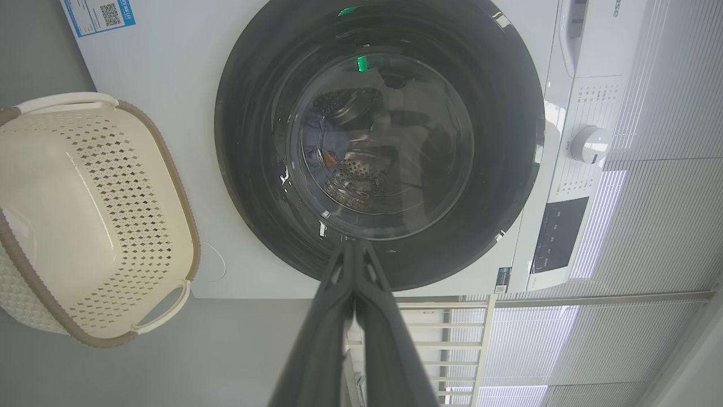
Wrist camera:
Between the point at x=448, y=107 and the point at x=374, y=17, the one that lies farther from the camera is the point at x=448, y=107.
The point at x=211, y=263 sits 52 centimetres from the camera.
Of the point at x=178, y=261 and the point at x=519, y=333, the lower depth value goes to the point at x=178, y=261.
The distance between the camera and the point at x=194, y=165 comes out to 43 centimetres.
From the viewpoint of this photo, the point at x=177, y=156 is 42 centimetres away.
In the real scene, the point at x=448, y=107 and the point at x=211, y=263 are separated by 50 centimetres, point to point.
